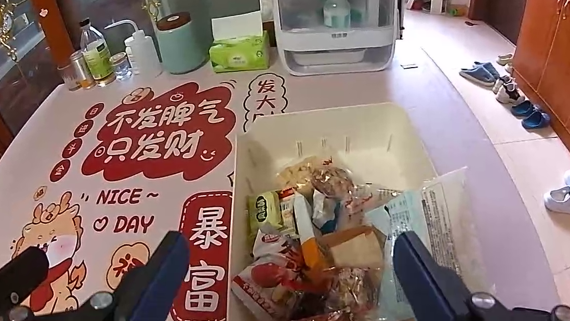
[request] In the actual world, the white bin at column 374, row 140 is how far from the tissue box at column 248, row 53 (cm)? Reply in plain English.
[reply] Measured in 3D, the distance from the white bin at column 374, row 140 to the tissue box at column 248, row 53 is 36.5 centimetres.
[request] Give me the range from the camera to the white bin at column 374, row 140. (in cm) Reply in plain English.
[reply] Seen from the camera, the white bin at column 374, row 140 lies at a depth of 48.8 centimetres.
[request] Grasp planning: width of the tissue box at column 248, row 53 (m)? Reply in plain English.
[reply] The estimated width of the tissue box at column 248, row 53 is 0.078 metres.
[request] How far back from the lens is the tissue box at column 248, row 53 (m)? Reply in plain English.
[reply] The z-distance from the camera to the tissue box at column 248, row 53 is 0.690 metres.
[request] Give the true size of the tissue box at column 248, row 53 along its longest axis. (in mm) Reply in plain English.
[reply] In real life, the tissue box at column 248, row 53 is about 136 millimetres long.
